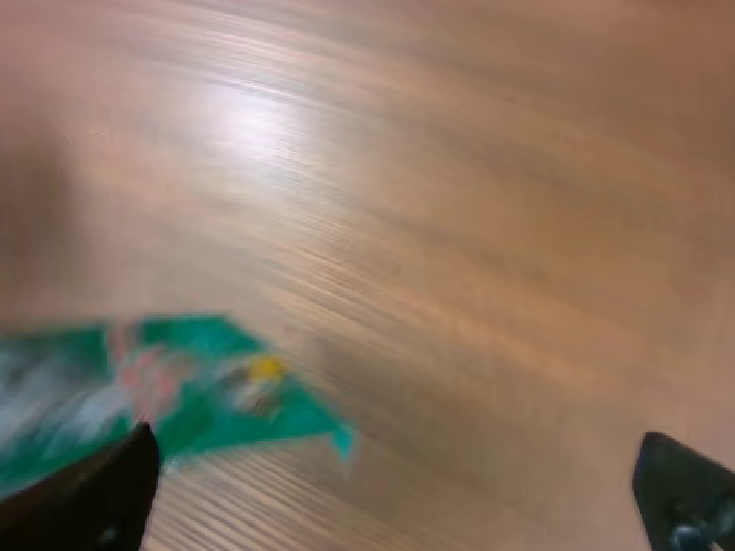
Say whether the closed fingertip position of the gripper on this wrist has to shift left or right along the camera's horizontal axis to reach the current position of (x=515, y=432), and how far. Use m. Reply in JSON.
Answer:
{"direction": "right", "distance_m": 0.084}

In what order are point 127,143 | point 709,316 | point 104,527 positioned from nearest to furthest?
point 104,527, point 709,316, point 127,143

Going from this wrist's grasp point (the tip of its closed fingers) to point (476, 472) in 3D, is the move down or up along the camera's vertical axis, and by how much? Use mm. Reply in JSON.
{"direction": "down", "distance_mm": 86}

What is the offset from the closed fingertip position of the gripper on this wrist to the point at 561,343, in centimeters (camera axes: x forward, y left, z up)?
(19.2, -10.9, -0.6)

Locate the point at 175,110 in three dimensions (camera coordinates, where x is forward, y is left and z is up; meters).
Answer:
(0.366, 0.138, 0.119)

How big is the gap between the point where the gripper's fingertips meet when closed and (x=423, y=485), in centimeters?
23.7

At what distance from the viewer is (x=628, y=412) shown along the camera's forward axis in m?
0.276

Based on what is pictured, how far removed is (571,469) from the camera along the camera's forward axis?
0.284 m

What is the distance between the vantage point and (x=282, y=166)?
0.341 meters

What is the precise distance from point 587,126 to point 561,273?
88mm

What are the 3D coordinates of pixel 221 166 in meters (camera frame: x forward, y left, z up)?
(0.354, 0.102, 0.077)

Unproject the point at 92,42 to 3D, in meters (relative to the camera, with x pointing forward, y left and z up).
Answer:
(0.387, 0.209, 0.178)

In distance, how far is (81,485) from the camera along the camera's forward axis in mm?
75

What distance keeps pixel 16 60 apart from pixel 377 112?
306 mm

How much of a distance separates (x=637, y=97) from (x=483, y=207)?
0.108 metres

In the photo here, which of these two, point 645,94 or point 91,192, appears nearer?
point 645,94

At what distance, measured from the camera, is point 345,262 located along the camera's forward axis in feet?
1.071

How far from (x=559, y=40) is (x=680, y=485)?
0.929ft

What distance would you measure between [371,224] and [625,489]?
0.218 metres

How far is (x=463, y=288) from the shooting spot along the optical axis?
304 millimetres

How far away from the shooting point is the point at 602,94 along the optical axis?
0.282 m

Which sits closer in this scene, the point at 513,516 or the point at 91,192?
the point at 513,516

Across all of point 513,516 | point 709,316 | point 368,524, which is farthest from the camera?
point 368,524

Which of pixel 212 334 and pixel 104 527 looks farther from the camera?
pixel 212 334

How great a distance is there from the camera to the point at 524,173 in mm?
295

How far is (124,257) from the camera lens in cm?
37.5
